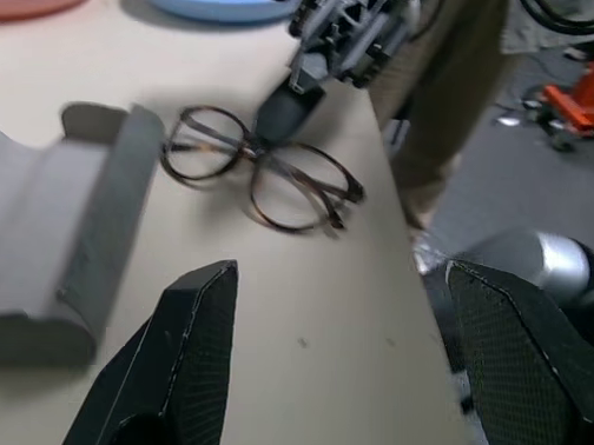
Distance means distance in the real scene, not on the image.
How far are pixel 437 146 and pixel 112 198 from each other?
0.874 m

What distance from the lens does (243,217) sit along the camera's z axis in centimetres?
24.2

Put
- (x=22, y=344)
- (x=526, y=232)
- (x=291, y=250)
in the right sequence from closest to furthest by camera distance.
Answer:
(x=22, y=344), (x=291, y=250), (x=526, y=232)

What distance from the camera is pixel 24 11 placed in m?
0.427

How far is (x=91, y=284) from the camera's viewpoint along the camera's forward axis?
6.93 inches

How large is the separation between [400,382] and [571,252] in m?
0.302

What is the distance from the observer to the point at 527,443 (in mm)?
68

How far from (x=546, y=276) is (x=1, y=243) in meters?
0.383

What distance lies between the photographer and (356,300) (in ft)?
0.669

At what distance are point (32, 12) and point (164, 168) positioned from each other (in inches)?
11.42

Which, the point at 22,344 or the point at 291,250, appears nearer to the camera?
the point at 22,344

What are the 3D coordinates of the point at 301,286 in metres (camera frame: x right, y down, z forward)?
(0.002, 0.029, 0.208)

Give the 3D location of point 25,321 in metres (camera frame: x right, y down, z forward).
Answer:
(-0.094, 0.035, 0.159)

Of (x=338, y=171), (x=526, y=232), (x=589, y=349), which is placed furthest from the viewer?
(x=526, y=232)

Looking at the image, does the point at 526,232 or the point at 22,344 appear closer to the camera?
the point at 22,344

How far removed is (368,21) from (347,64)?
0.025 meters

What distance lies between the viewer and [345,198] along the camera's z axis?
0.259 m

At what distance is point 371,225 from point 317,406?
0.354ft

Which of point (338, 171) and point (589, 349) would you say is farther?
point (338, 171)

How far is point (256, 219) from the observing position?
24.1cm

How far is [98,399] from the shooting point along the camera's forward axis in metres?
0.062

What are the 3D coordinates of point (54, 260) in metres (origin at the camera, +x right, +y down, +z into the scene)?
(-0.110, 0.017, 0.209)

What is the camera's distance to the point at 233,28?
0.451 m
